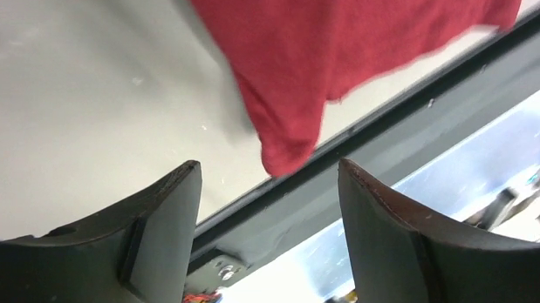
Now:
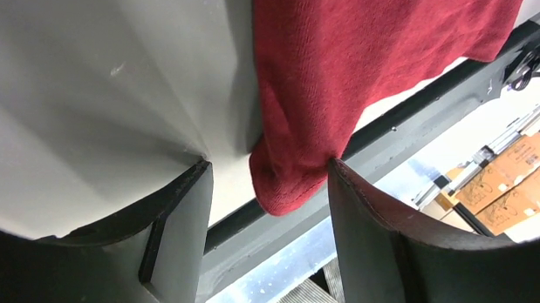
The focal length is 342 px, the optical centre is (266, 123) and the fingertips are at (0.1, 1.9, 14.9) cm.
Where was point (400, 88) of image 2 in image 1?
[390, 69]
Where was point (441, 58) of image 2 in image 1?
[436, 36]
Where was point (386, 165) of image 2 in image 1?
[442, 142]
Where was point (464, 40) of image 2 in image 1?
[466, 12]
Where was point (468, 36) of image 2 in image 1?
[470, 8]
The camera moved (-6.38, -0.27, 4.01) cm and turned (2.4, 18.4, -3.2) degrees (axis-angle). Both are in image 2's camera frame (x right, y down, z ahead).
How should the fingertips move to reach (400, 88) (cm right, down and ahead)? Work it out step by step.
Same point in image 1: (390, 69)
Lens distortion: small
Without the rotation = (390, 69) rotated by (-2.4, -18.4, 3.2) degrees = (277, 90)
Shift in x = 277 − 400 = -123 px
Pixels from centre = 277 − 266 = 11 px
Depth = (focal length × move right − pixels from centre × move ahead) ÷ shift = (342 × (-6.38) − 11 × 4.01) ÷ (-123) = (-2181.96 − 44.11) ÷ (-123) = -2226.07 ÷ (-123) = 18.1 cm
Right of the camera = (x − centre x) × depth ÷ focal length = (400 − 266) × 18.1 ÷ 342 = 7.1 cm
Down from the camera = (y − centre y) × depth ÷ focal length = (88 − 123) × 18.1 ÷ 342 = -1.9 cm
From the fingertips = (right, down, depth) − fingertips = (7.1, -1.9, 18.1) − (0.1, 1.9, 14.9) = (7.0, -3.8, 3.2) cm
Would closing now pinch that exact spot? no
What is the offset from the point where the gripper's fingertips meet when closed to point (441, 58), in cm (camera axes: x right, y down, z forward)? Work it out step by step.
Same point in image 1: (436, 36)
Lens distortion: small
Without the rotation = (436, 36) rotated by (-2.4, -18.4, 3.2) degrees = (317, 65)
Shift in x = 317 − 441 = -124 px
Pixels from centre = 317 − 266 = 51 px
Depth = (focal length × move right − pixels from centre × move ahead) ÷ shift = (342 × (-6.38) − 51 × 4.01) ÷ (-124) = (-2181.96 − 204.51) ÷ (-124) = -2386.47 ÷ (-124) = 19.2 cm
Right of the camera ≈ 10.0 cm
Down from the camera ≈ -3.7 cm
From the fingertips = (right, down, depth) − fingertips = (10.0, -3.7, 19.2) − (0.1, 1.9, 14.9) = (9.9, -5.6, 4.3) cm
Would closing now pinch that exact spot? no
